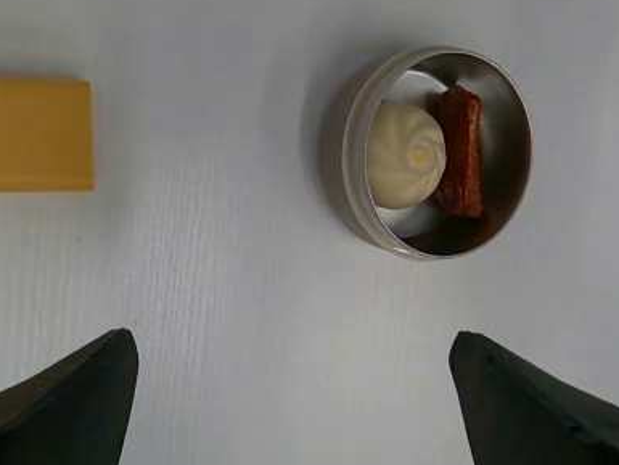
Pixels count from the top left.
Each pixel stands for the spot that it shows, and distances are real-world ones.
point-to-point distance point (606, 66)–point (15, 337) - 0.41 m
point (598, 222) z-depth - 0.46 m
distance between point (598, 222) and point (166, 32) - 0.33 m
proximity winner point (166, 32) vs point (60, 432) - point (60, 432)
additional distance point (553, 197) beyond point (15, 337) - 0.13 m
